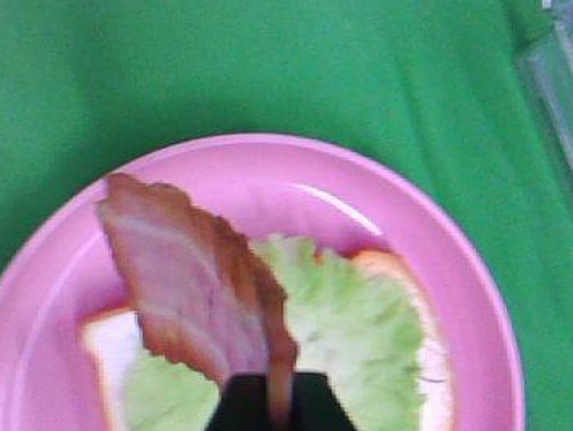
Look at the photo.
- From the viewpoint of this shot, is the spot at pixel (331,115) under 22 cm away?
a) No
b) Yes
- a)
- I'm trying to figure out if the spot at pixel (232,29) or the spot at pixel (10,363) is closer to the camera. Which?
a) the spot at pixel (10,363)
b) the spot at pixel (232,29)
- a)
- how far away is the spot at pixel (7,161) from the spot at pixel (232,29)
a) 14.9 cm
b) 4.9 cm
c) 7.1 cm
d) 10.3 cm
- d)
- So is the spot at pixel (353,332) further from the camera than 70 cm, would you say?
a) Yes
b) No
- b)
